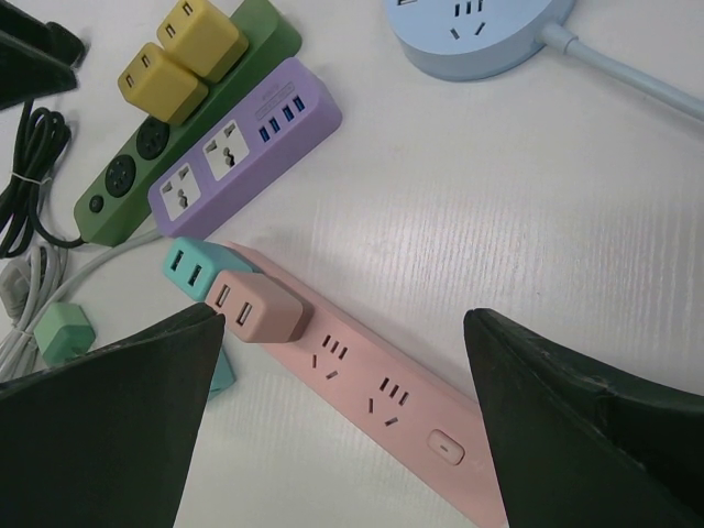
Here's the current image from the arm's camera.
The lateral shift required before the jaws line up with the long pink power strip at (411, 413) is 3 centimetres right.
With the gripper as reference, the teal plug at (194, 263) sits to the left.
In the pointing direction, the distance still to close between the jaws and the teal plug at (194, 263) is 7 centimetres.
The distance from the camera to the long pink power strip is 22 centimetres.
